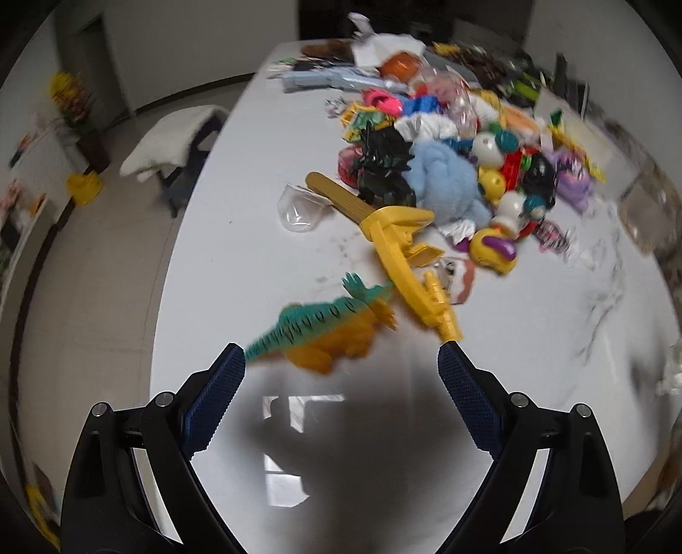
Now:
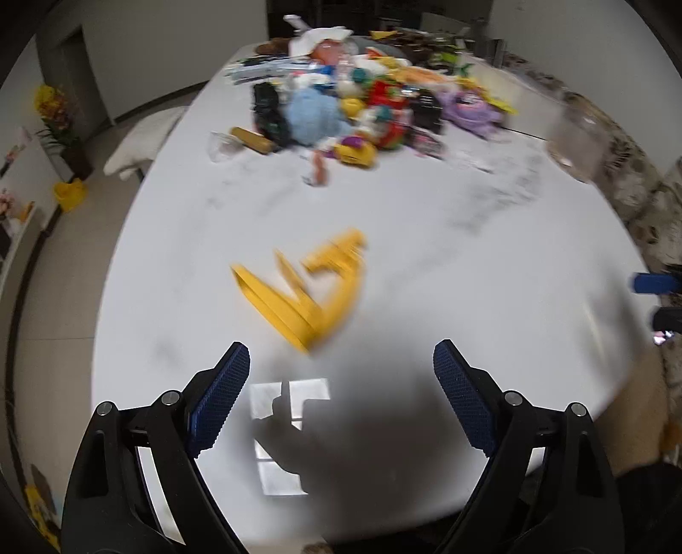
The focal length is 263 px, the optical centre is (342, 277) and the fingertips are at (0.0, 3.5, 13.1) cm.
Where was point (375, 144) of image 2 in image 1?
[513, 241]
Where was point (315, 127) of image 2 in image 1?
[448, 208]
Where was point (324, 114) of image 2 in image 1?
[462, 191]
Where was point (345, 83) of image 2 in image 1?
[486, 146]
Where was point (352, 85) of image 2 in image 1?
[495, 152]
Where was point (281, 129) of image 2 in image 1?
[399, 201]
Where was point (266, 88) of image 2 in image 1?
[395, 139]
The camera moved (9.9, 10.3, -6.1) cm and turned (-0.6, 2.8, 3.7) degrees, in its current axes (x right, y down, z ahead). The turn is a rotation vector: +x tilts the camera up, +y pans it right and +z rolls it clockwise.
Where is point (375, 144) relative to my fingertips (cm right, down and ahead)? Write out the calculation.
In image 1: (513, 241)
Lens distortion: too large to triangulate
Estimated depth ≈ 27.0 cm
Right of the camera ≈ 3.7 cm
Down from the camera ≈ -15.0 cm
From the fingertips = (right, down, depth) - fingertips = (3.7, -15.0, 27.0) - (0.0, 3.5, 13.1) = (3.7, -18.5, 13.9) cm
Is that point where the fingertips would close? no
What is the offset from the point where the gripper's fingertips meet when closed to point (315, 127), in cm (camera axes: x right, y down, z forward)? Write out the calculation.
In image 1: (448, 208)
Lens distortion: too large to triangulate
Estimated depth ≈ 25.0 cm
Right of the camera ≈ -3.0 cm
Down from the camera ≈ -16.2 cm
From the fingertips = (right, down, depth) - fingertips = (-3.0, -16.2, 25.0) - (0.0, 3.5, 13.1) = (-3.0, -19.7, 11.9) cm
Is that point where the fingertips would close? no
